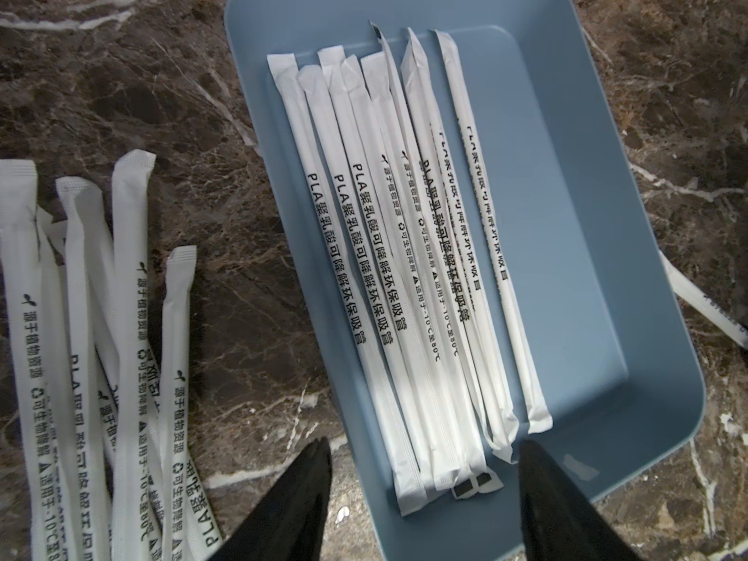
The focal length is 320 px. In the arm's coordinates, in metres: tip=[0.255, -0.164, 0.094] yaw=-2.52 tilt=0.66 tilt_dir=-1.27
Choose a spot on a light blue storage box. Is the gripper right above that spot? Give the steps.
Light blue storage box: at (586, 243)
Spot straight below the gripper: (383, 397)
Offset right in the picture ≈ 0.136 m
Offset up in the picture ≈ 0.086 m
Picture right, in the arm's axes = (cos(yaw), sin(yaw)) = (cos(-2.52), sin(-2.52)) = (-0.813, -0.582)
Picture up, in the arm's axes = (-sin(yaw), cos(yaw)) = (0.582, -0.813)
Move = offset right * picture right + offset up * picture up = 0.136 * (-0.813, -0.582) + 0.086 * (0.582, -0.813) = (-0.061, -0.149) m
New position = tip + move = (0.255, -0.164) + (-0.061, -0.149) = (0.194, -0.313) m
Distance to move = sqrt((-0.061)^2 + (-0.149)^2) = 0.161 m
Lined up (within 0.02 m)? 0.161 >= 0.02, so no
